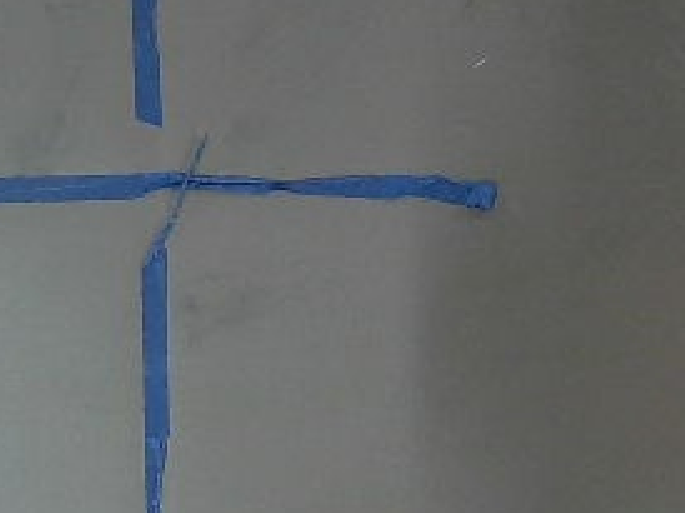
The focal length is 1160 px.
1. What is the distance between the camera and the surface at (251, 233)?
46.0 centimetres
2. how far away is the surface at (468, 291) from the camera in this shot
47.8 centimetres
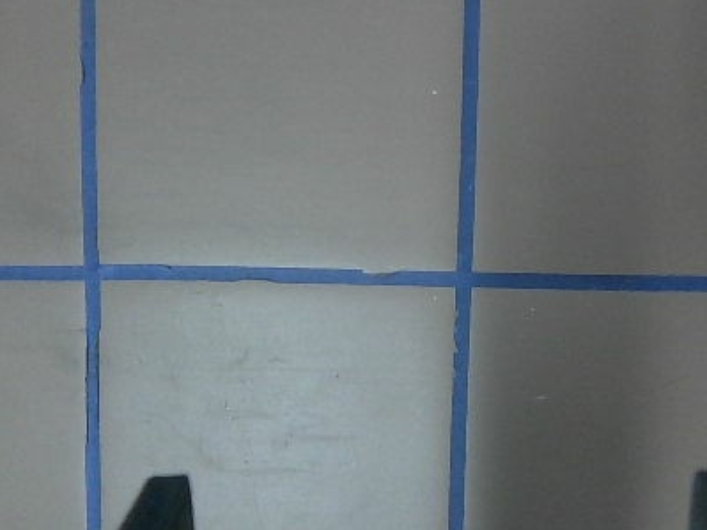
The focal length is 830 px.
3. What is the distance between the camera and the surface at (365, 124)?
51.9 centimetres
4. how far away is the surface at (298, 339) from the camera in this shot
53.2 centimetres
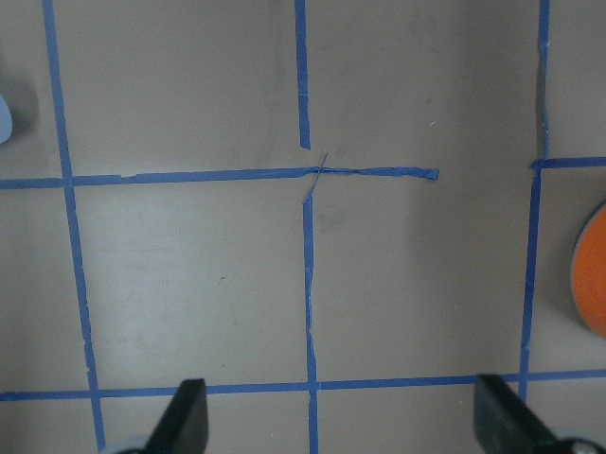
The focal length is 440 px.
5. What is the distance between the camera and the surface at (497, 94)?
44.2 centimetres
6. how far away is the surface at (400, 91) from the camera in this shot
44.0 centimetres
